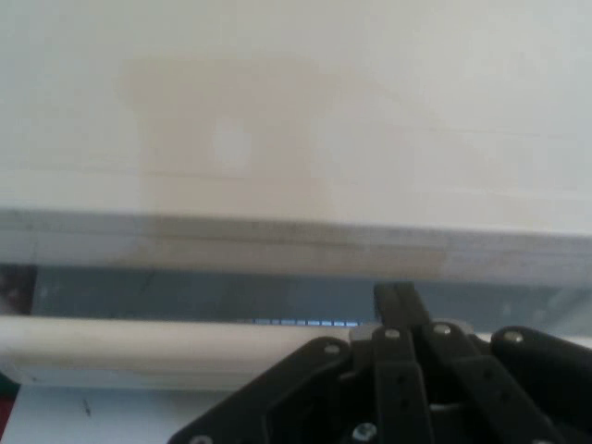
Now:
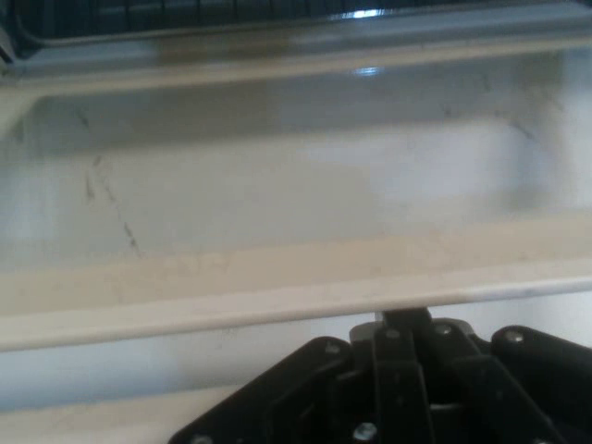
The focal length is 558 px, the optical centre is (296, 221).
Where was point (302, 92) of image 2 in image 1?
hidden
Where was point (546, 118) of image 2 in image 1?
out of view
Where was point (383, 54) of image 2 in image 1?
hidden
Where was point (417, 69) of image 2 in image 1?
hidden
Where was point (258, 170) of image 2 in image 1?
out of view
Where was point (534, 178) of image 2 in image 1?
out of view
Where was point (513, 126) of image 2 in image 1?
out of view
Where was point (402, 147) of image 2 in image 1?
out of view
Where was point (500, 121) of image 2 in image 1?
out of view
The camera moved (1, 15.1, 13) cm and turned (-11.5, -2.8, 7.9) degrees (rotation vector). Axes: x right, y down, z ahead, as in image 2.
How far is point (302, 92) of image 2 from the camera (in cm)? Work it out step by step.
Same point in image 1: hidden, so can't triangulate
Estimated depth ≈ 39.9 cm
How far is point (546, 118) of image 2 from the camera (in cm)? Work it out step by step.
Same point in image 1: out of view, so can't triangulate
Estimated depth ≈ 38.7 cm
